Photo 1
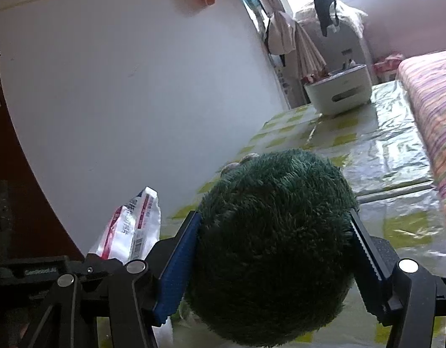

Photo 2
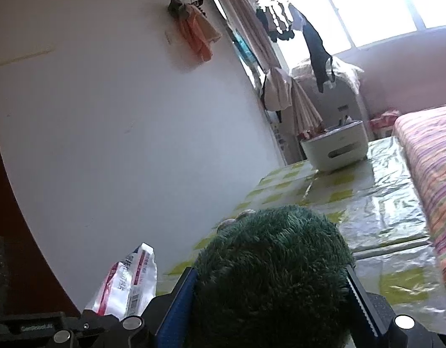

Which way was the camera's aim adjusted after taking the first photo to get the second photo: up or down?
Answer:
up
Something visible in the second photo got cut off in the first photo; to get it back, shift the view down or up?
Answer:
up
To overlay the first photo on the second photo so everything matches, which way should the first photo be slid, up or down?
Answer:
down
